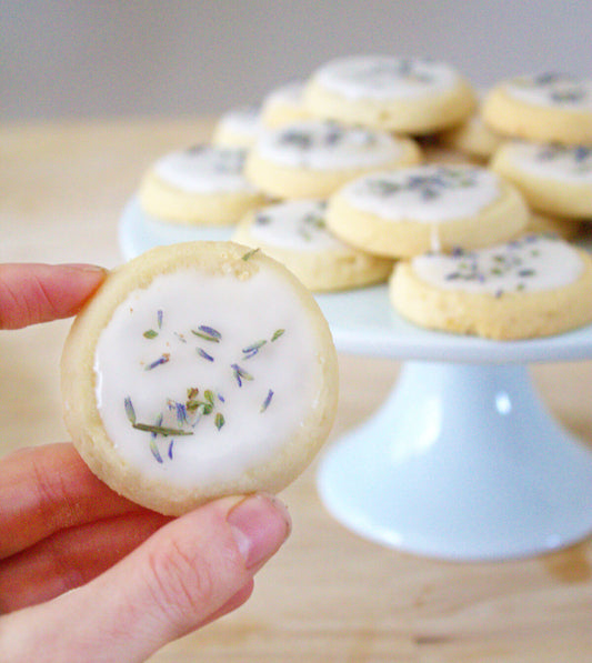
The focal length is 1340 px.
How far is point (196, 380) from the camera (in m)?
0.272
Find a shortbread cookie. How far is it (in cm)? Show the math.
Location: (198, 375)
Endpoints: (69, 429), (327, 324)
Span in the image = √((327 - 69)² + (429 - 324)²) = 279 px
Physical span ≈ 5.7 cm
Depth = focal length · physical span / span in the image = 1340 · 5.7 / 279 = 27.4 cm
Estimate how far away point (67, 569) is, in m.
0.327
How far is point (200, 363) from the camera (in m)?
0.273
